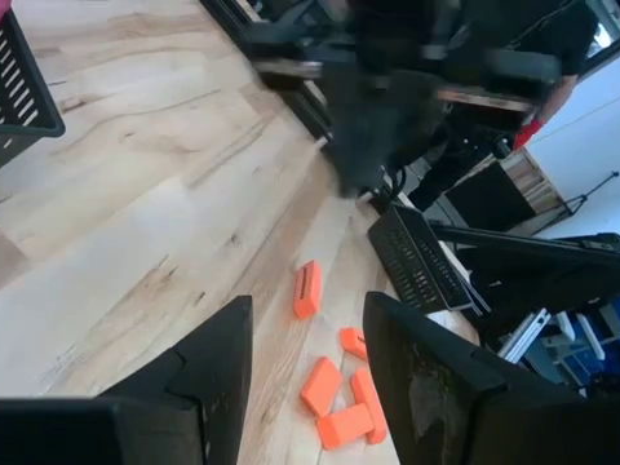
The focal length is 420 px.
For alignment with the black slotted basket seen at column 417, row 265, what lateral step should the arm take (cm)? right 16.5 cm
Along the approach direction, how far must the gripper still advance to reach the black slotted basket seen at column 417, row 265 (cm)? 38.1 cm
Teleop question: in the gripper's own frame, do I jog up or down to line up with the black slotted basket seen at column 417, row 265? down
